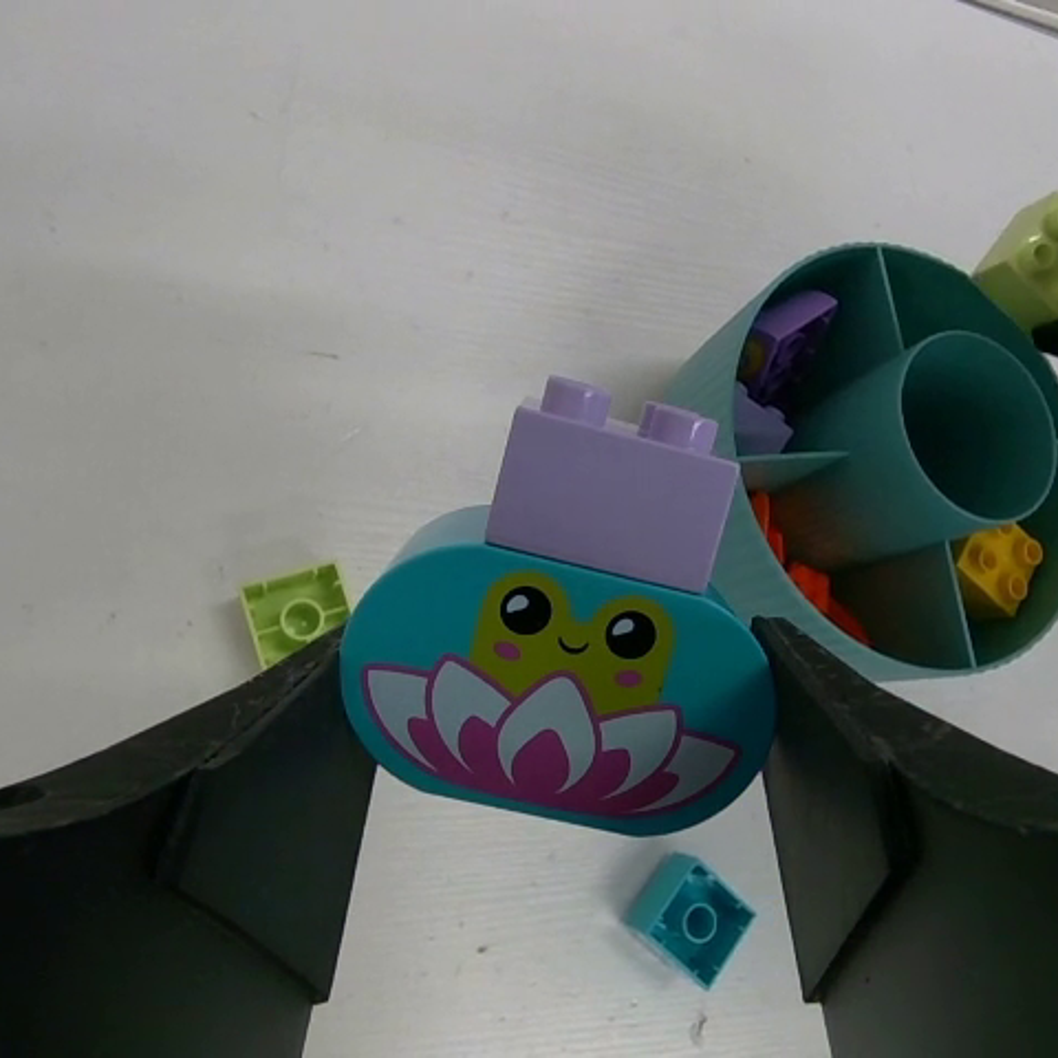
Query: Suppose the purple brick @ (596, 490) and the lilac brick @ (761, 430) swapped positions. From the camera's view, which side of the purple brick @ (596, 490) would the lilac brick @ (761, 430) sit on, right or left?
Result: Left
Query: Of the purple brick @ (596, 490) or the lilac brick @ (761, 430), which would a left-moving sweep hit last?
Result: The purple brick
